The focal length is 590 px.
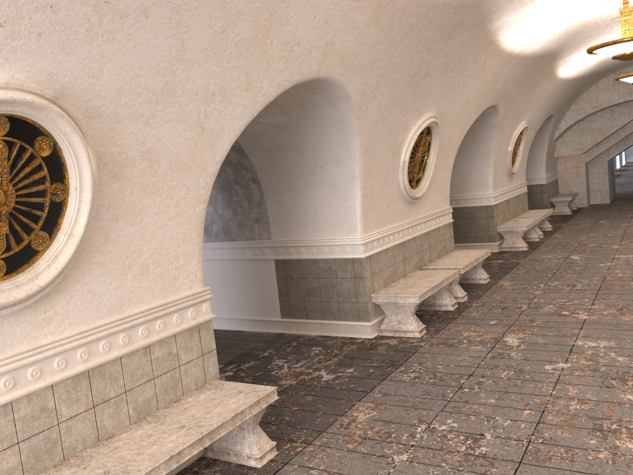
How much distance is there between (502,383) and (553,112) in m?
12.0

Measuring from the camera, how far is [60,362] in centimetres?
349

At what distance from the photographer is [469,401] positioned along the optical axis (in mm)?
4900

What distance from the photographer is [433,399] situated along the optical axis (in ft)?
16.5

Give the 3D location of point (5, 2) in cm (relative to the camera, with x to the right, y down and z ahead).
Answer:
(-141, -106, 267)

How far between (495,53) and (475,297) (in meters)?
3.49

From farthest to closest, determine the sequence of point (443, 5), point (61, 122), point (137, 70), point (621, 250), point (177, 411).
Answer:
point (621, 250) > point (443, 5) > point (177, 411) > point (137, 70) > point (61, 122)

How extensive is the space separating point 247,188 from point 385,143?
1.85 m

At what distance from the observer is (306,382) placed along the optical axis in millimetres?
5765

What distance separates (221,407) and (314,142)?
3489 mm

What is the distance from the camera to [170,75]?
3728 millimetres

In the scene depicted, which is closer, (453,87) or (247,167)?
(247,167)

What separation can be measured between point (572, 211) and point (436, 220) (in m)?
10.7

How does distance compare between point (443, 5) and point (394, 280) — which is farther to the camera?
point (394, 280)

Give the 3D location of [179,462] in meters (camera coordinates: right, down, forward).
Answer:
(-0.80, 1.32, 3.46)

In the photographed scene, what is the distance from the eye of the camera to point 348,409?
5.02 m

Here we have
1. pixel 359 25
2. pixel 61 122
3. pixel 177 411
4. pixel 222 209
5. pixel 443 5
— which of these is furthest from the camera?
pixel 222 209

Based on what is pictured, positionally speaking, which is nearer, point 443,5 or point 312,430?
point 312,430

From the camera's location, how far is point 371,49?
5.56 m

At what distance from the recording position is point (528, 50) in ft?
30.3

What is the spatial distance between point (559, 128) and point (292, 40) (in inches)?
578

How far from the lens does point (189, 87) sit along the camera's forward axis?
3919 millimetres

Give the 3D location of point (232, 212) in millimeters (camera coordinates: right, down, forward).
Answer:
(-1120, -334, 7804)
